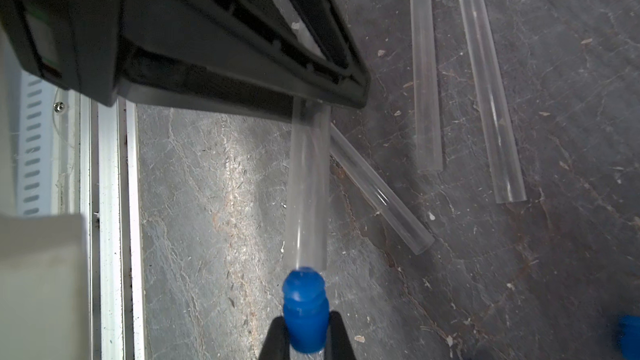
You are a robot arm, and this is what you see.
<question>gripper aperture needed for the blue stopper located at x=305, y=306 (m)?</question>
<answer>Around 0.015 metres, I'd say.</answer>
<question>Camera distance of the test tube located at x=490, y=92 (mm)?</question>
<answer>The depth is 174 millimetres.</answer>
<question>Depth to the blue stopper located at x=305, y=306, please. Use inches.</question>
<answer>Around 3.3 inches.</answer>
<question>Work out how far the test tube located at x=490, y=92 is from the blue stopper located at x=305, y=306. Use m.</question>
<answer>Just about 0.176 metres.</answer>
